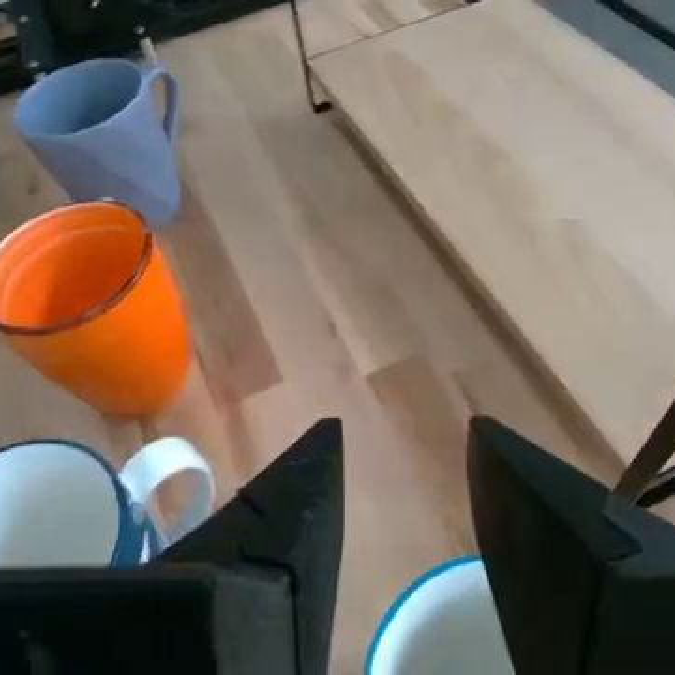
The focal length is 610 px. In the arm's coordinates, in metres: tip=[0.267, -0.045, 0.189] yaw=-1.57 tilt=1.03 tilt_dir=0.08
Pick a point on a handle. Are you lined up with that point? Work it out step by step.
Handle: pixel (169, 456)
Where the gripper would land if lowered vertically: (434, 598)
Error right in the picture ≈ -0.097 m
Error up in the picture ≈ 0.057 m
Picture right, in the arm's axes = (cos(yaw), sin(yaw)) = (cos(-1.57), sin(-1.57)) = (0.001, -1.000)
Picture up, in the arm's axes = (-sin(yaw), cos(yaw)) = (1.000, 0.001)
Move = error right × picture right + error up × picture up = -0.097 × (0.001, -1.000) + 0.057 × (1.000, 0.001) = (0.057, 0.097) m
New position = tip + move = (0.267, -0.045) + (0.057, 0.097) = (0.324, 0.052) m
Length of the move = √(0.057² + 0.097²) = 0.113 m
Lined up (within 0.02 m)? 0.113 ≥ 0.02, so no
